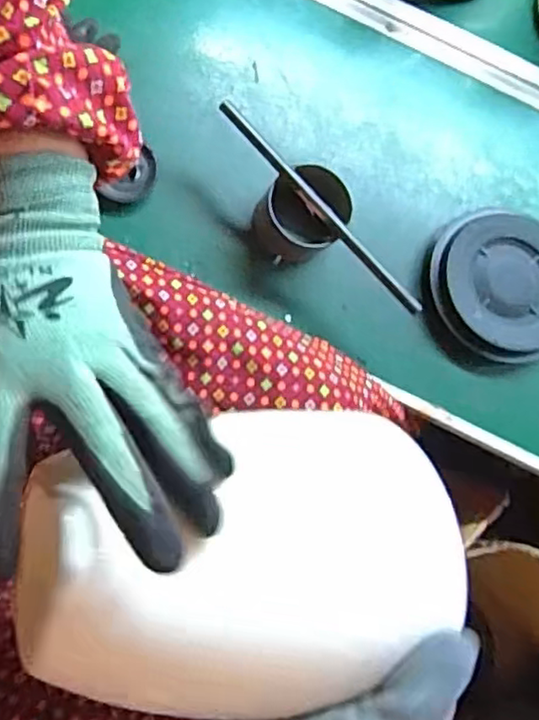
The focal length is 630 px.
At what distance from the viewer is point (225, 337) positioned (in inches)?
18.17

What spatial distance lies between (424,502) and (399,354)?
269 millimetres

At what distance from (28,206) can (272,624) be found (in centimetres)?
21.6

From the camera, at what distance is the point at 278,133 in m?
0.597

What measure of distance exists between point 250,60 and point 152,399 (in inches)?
17.50

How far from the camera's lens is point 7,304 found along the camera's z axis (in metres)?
0.258

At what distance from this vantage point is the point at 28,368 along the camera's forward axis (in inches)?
9.86

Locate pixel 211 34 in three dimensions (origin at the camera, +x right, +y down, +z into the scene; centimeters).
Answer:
(-5.5, -32.2, 58.5)

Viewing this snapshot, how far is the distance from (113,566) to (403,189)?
1.532 ft

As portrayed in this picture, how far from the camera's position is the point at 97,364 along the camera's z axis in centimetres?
26.5

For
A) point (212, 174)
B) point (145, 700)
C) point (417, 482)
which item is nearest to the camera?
point (145, 700)

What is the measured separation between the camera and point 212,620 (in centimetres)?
29.4

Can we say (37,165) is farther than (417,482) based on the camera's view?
No

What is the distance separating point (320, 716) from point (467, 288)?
400 millimetres

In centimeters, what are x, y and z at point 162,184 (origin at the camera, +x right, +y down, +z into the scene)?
(-9.9, -16.4, 56.7)

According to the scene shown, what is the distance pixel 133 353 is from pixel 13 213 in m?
0.087

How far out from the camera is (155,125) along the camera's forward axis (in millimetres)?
567

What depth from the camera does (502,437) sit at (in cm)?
61.8

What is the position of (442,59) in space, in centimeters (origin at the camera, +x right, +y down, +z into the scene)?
(18.0, -31.3, 64.9)

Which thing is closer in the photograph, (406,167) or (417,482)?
(417,482)

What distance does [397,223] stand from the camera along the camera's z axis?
619mm

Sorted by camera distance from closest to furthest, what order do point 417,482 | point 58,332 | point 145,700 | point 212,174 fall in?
point 58,332 → point 145,700 → point 417,482 → point 212,174

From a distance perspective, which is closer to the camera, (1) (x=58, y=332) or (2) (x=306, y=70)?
(1) (x=58, y=332)
